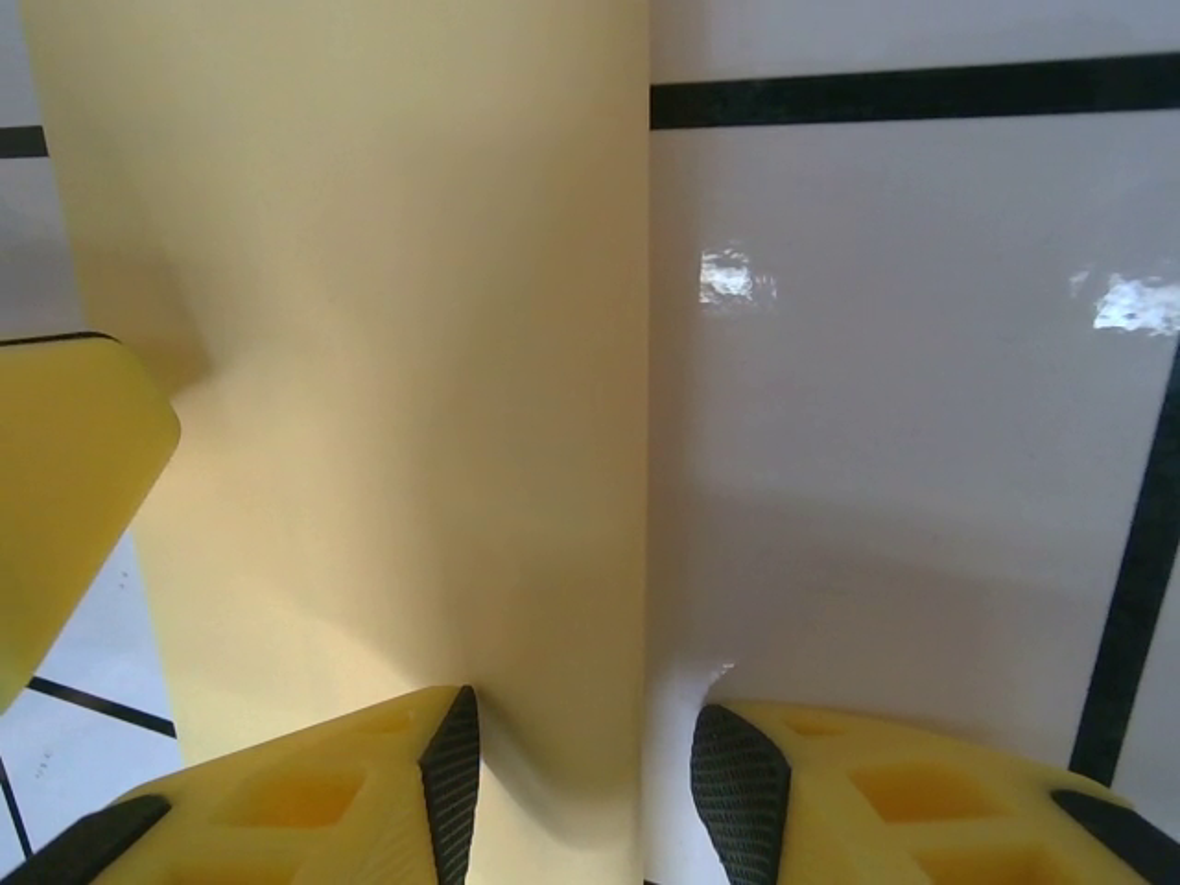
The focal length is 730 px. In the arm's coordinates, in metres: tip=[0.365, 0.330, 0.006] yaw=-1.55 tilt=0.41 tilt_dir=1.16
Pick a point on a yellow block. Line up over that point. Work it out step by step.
Yellow block: pixel (358, 216)
Where the gripper would land: (605, 719)
Gap right in the picture: about -0.023 m
Gap up in the picture: about 0.062 m
Picture right, in the arm's axes = (cos(yaw), sin(yaw)) = (cos(-1.55), sin(-1.55)) = (0.021, -1.000)
Picture up, in the arm's axes = (-sin(yaw), cos(yaw)) = (1.000, 0.021)
Move = gap right * picture right + gap up * picture up = -0.023 * (0.021, -1.000) + 0.062 * (1.000, 0.021) = (0.062, 0.024) m
Goal = tip + move = (0.365, 0.330) + (0.062, 0.024) = (0.427, 0.354) m
Length of the move = sqrt(0.062^2 + 0.024^2) = 0.066 m
Lined up before the move (within 0.02 m)? 0.066 >= 0.02, so no
